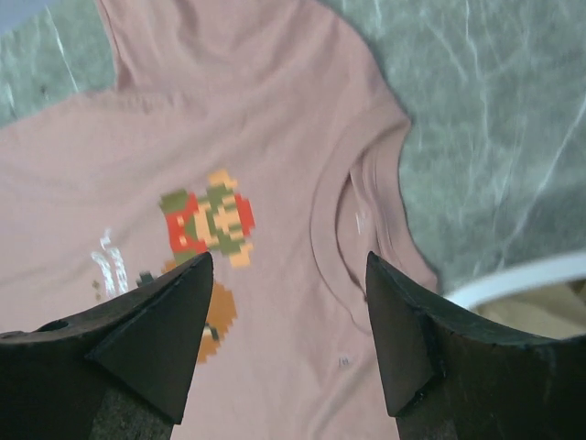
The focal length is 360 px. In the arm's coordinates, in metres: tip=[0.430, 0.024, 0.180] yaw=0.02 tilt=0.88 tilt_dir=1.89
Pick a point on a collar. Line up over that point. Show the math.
Collar: pixel (343, 211)
Going straight down, the gripper lands at: (363, 230)
Offset right in the picture ~ -0.018 m
Offset up in the picture ~ 0.015 m
Picture right, in the arm's axes = (cos(yaw), sin(yaw)) = (cos(0.02), sin(0.02)) = (1.000, 0.020)
Picture up, in the arm's axes = (-sin(yaw), cos(yaw)) = (-0.020, 1.000)
Move = offset right * picture right + offset up * picture up = -0.018 * (1.000, 0.020) + 0.015 * (-0.020, 1.000) = (-0.018, 0.015) m
New position = tip + move = (0.430, 0.024) + (-0.018, 0.015) = (0.412, 0.039) m
Distance to move = sqrt((-0.018)**2 + 0.015**2) = 0.023 m
Lined up before the move (within 0.02 m)? 0.023 >= 0.02, so no
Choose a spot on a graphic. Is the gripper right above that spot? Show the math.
Graphic: pixel (206, 220)
Going straight down, the gripper lands at: (363, 230)
Offset right in the picture ~ -0.155 m
Offset up in the picture ~ 0.006 m
Picture right, in the arm's axes = (cos(yaw), sin(yaw)) = (cos(0.02), sin(0.02)) = (1.000, 0.020)
Picture up, in the arm's axes = (-sin(yaw), cos(yaw)) = (-0.020, 1.000)
Move = offset right * picture right + offset up * picture up = -0.155 * (1.000, 0.020) + 0.006 * (-0.020, 1.000) = (-0.155, 0.003) m
New position = tip + move = (0.430, 0.024) + (-0.155, 0.003) = (0.275, 0.027) m
Distance to move = sqrt((-0.155)**2 + 0.003**2) = 0.155 m
Lined up (within 0.02 m)? 0.155 >= 0.02, so no
